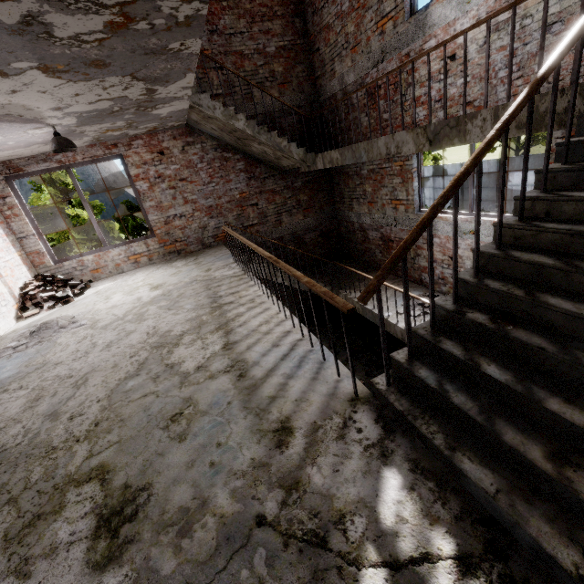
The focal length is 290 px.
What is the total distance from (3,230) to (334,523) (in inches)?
356

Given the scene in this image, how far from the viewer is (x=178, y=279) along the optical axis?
6359 mm

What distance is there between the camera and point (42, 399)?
320 centimetres

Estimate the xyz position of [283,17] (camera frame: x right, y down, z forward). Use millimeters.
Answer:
(-231, -7300, 7773)

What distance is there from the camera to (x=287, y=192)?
921 cm

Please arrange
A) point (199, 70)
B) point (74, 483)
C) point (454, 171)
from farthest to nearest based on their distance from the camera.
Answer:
point (454, 171), point (199, 70), point (74, 483)

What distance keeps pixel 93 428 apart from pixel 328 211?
883 cm

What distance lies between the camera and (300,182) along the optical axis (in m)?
9.26

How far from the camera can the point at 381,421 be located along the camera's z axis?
6.59 ft

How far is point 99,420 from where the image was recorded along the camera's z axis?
2666mm

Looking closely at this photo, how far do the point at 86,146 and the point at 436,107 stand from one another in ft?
25.7

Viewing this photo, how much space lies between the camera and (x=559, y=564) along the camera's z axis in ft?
3.63

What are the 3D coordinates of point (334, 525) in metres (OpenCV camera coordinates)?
(0.22, 1.20, 1.51)

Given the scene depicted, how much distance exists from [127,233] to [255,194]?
20452mm

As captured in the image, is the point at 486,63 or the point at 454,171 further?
the point at 454,171

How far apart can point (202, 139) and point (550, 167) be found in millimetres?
7950

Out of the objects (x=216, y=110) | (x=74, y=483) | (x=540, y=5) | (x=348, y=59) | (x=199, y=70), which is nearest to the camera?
(x=74, y=483)

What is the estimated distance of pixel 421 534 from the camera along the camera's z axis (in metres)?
1.39

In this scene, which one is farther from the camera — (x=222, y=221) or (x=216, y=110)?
(x=222, y=221)

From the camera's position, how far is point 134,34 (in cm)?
289

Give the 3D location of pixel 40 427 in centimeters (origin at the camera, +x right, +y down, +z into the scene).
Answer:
(-237, 128, 276)

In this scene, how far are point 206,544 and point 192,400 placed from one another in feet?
4.03

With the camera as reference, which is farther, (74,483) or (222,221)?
(222,221)
